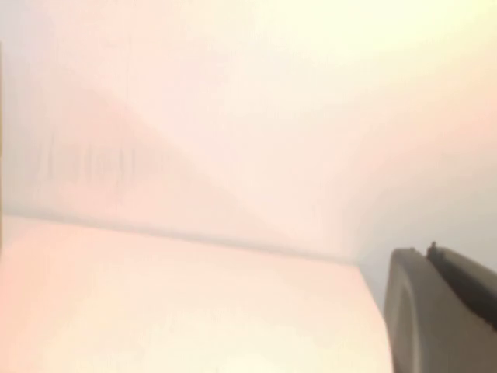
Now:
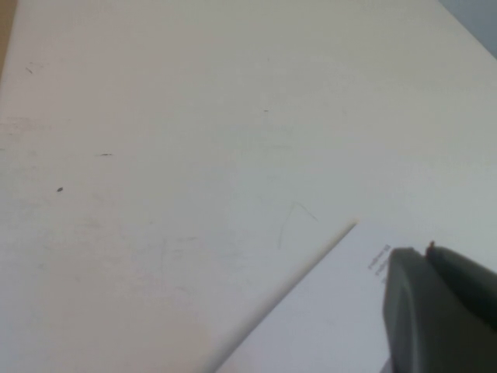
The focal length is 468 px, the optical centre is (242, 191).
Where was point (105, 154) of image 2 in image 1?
out of view
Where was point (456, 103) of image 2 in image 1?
out of view
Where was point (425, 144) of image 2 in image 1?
out of view
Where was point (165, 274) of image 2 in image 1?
out of view
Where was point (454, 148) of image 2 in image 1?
out of view
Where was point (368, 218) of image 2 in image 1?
out of view
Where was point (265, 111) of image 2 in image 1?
out of view
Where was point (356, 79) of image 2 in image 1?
out of view
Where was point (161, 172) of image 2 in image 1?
out of view
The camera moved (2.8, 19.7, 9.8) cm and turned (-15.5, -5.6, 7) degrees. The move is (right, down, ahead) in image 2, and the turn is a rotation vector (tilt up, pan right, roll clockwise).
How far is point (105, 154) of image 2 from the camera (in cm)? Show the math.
Match in image 1: out of view, so can't triangulate
Depth by eye ≈ 35.6 cm
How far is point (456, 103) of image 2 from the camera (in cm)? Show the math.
Match in image 1: out of view, so can't triangulate
Depth by eye ≈ 44.0 cm
